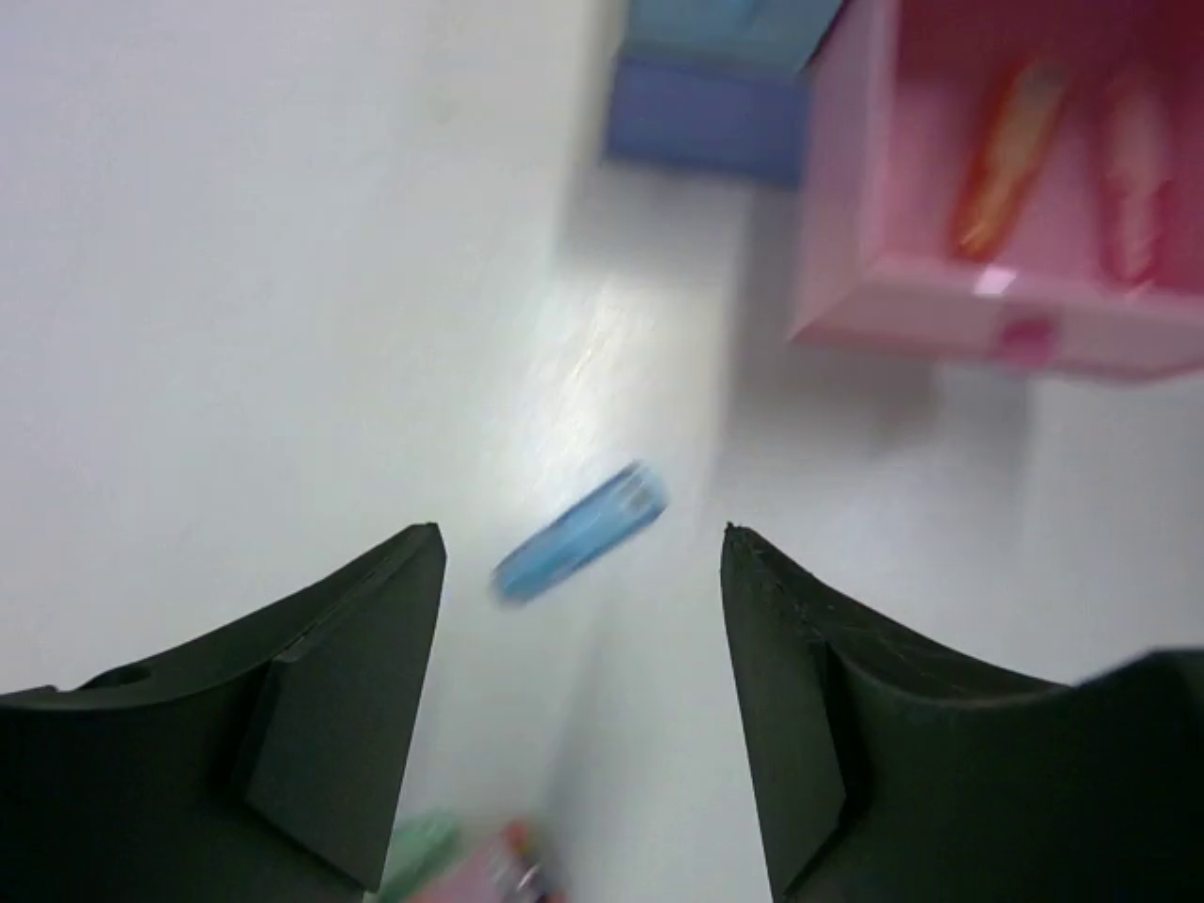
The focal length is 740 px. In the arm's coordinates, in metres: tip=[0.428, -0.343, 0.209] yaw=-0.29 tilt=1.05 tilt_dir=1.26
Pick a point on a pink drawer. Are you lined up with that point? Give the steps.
Pink drawer: at (909, 66)
Where the gripper would land if it went straight down: (575, 569)
Gap right in the picture ≈ 0.131 m
Gap up in the picture ≈ 0.191 m
Picture right, in the arm's axes = (cos(yaw), sin(yaw)) = (cos(-0.29), sin(-0.29)) = (0.958, -0.286)
Picture up, in the arm's axes = (-sin(yaw), cos(yaw)) = (0.286, 0.958)
Move = gap right × picture right + gap up × picture up = 0.131 × (0.958, -0.286) + 0.191 × (0.286, 0.958) = (0.180, 0.146) m
Target = tip + move = (0.428, -0.343) + (0.180, 0.146) = (0.608, -0.197) m
Length of the move = √(0.180² + 0.146²) = 0.232 m
Lined up (within 0.02 m)? 0.232 ≥ 0.02, so no
